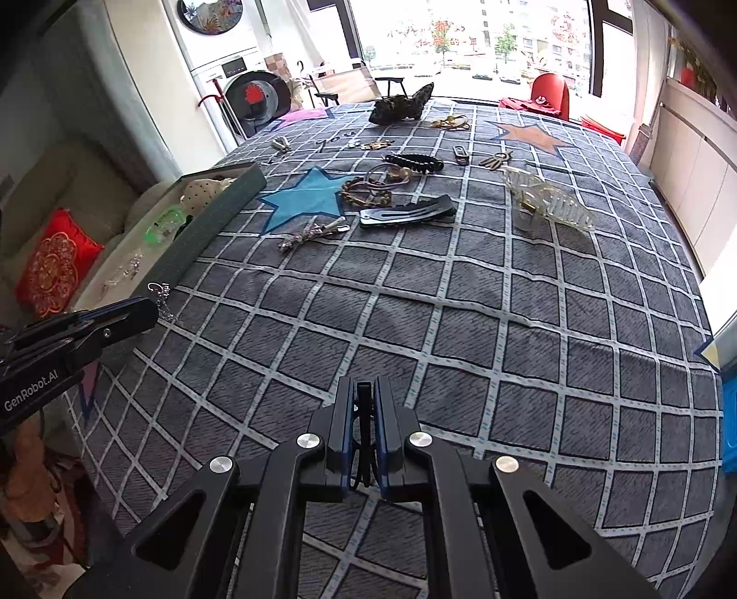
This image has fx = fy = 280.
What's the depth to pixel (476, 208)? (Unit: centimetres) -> 22.1
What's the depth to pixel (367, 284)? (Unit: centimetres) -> 19.5
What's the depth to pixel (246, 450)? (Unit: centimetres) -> 14.3
